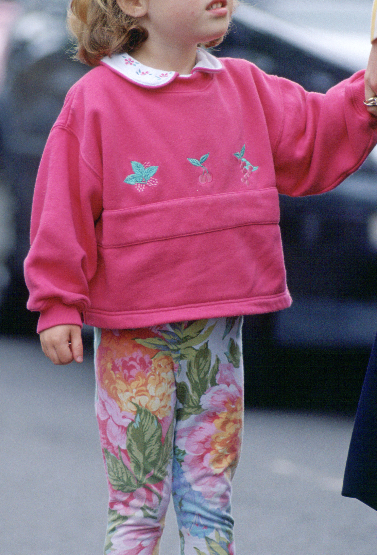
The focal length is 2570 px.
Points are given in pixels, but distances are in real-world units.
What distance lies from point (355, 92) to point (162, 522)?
0.86 m

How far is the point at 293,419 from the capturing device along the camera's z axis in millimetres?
9418

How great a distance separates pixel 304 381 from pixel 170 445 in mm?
6110

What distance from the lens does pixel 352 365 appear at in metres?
11.5

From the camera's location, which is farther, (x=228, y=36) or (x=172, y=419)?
(x=228, y=36)

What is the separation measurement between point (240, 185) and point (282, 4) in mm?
4815

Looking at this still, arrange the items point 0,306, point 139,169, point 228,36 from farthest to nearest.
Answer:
point 0,306 > point 228,36 > point 139,169

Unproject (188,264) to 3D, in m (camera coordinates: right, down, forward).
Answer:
(0.00, -0.02, 4.49)

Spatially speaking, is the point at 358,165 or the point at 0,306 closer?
the point at 358,165

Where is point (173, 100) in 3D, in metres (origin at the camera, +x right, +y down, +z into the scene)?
(-0.03, -0.31, 4.52)

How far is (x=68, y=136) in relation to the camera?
4.47 metres

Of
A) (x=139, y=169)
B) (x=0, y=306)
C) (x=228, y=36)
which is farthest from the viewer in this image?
(x=0, y=306)

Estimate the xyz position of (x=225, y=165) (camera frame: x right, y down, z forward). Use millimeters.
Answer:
(66, -197, 4516)

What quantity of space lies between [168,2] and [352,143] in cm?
46

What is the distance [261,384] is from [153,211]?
5.87 meters

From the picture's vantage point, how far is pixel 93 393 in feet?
33.7

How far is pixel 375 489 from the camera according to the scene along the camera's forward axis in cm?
430

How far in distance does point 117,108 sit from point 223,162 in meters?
0.21

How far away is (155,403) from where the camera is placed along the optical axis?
4550 millimetres

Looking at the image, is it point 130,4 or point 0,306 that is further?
point 0,306

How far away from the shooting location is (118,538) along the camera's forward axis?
15.2 feet

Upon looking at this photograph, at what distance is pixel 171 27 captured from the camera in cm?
451

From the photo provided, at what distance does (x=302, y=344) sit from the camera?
29.3 ft
